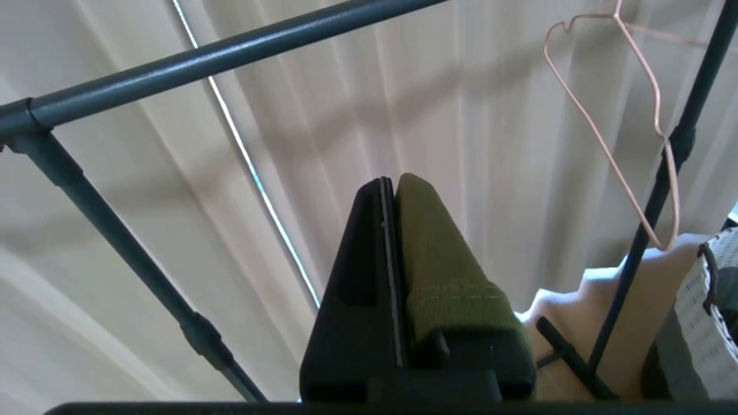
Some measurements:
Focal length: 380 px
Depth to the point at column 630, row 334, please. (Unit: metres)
1.098
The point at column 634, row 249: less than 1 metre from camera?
yes
